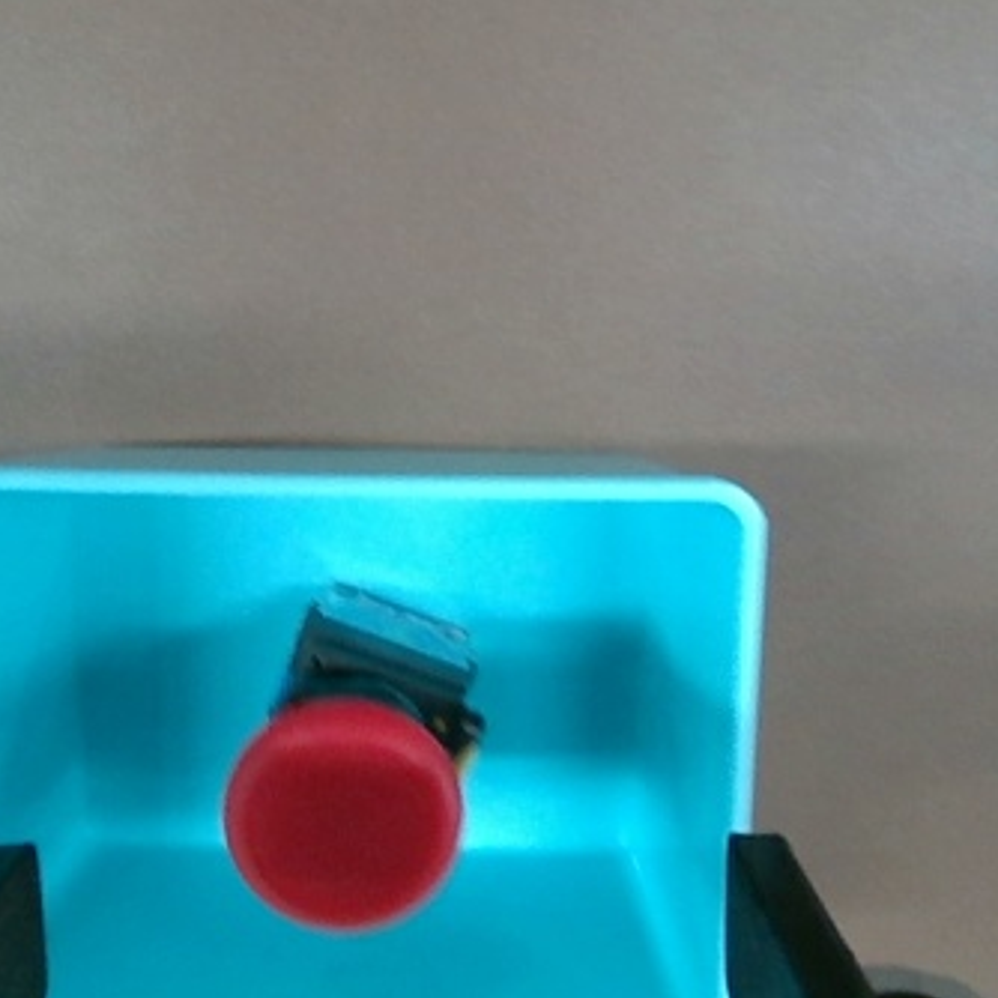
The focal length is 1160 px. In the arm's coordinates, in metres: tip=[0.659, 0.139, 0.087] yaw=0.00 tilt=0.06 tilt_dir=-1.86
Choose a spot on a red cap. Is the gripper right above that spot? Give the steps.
Red cap: at (348, 811)
Spot straight below the gripper: (399, 806)
Offset right in the image ≈ -0.008 m
Offset up in the image ≈ 0.000 m
Image right, in the arm's axes = (cos(yaw), sin(yaw)) = (cos(0.00), sin(0.00)) = (1.000, 0.000)
Image up, in the arm's axes = (-sin(yaw), cos(yaw)) = (0.000, 1.000)
Move = offset right × image right + offset up × image up = -0.008 × (1.000, 0.000) + 0.000 × (0.000, 1.000) = (-0.008, 0.000) m
Goal = tip + move = (0.659, 0.139) + (-0.008, 0.000) = (0.651, 0.139) m
Length of the move = √((-0.008)² + 0.000²) = 0.008 m
Lined up (within 0.02 m)? 0.008 < 0.02, so yes
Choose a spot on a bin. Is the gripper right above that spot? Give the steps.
Bin: at (306, 488)
Spot straight below the gripper: (399, 806)
Offset right in the image ≈ -0.015 m
Offset up in the image ≈ 0.049 m
Image right, in the arm's axes = (cos(yaw), sin(yaw)) = (cos(0.00), sin(0.00)) = (1.000, 0.000)
Image up, in the arm's axes = (-sin(yaw), cos(yaw)) = (0.000, 1.000)
Move = offset right × image right + offset up × image up = -0.015 × (1.000, 0.000) + 0.049 × (0.000, 1.000) = (-0.015, 0.049) m
Goal = tip + move = (0.659, 0.139) + (-0.015, 0.049) = (0.644, 0.188) m
Length of the move = √((-0.015)² + 0.049²) = 0.051 m
Lined up (within 0.02 m)? 0.051 ≥ 0.02, so no
